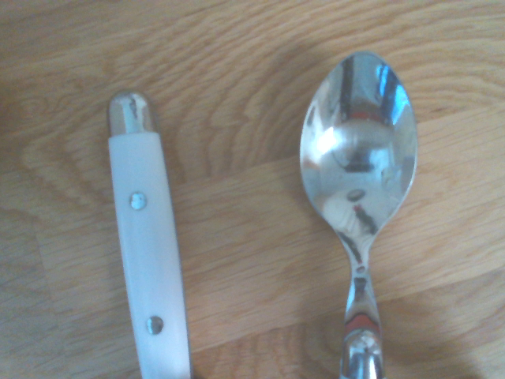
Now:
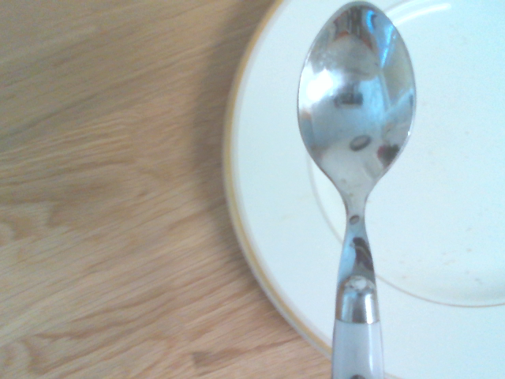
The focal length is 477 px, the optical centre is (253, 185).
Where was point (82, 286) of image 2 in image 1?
out of view
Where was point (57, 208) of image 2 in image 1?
out of view
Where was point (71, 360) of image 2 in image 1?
out of view
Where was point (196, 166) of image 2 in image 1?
out of view
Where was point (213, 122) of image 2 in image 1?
out of view
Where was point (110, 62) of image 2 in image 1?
out of view
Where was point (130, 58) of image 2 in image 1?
out of view
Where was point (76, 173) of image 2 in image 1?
out of view
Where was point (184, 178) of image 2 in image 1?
out of view
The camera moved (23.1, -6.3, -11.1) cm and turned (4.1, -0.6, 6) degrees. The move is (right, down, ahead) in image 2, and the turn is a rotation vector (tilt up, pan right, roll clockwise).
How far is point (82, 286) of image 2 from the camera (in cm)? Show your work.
Same point in image 1: out of view, so can't triangulate
Depth ~ 25.8 cm
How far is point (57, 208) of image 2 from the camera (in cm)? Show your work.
Same point in image 1: out of view, so can't triangulate
Depth ~ 26.0 cm
